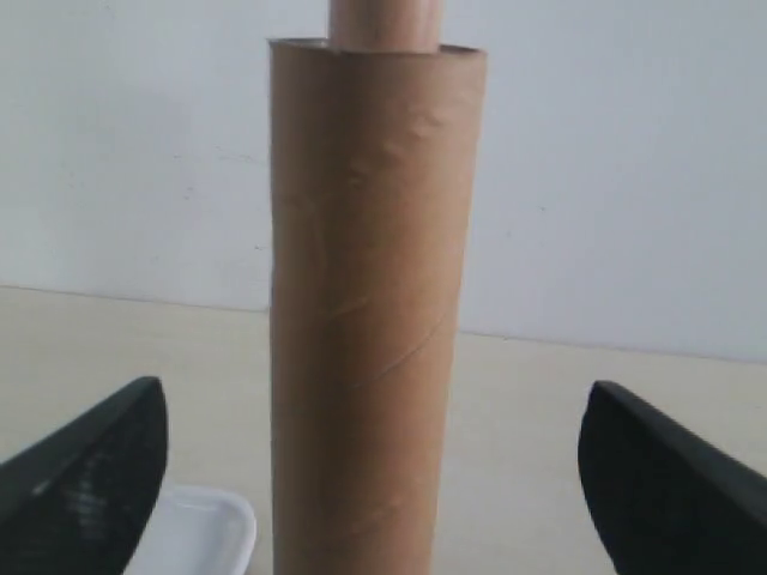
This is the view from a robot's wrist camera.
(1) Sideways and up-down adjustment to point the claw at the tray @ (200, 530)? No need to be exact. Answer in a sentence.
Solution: Depth aside, aligning with the tray needs a move of 0.10 meters left and 0.18 meters down.
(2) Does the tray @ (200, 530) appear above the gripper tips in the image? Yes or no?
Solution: No.
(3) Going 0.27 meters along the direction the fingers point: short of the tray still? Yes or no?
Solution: no
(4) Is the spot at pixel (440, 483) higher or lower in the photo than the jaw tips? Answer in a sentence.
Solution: In the photo, the spot at pixel (440, 483) appears lower than the jaw tips.
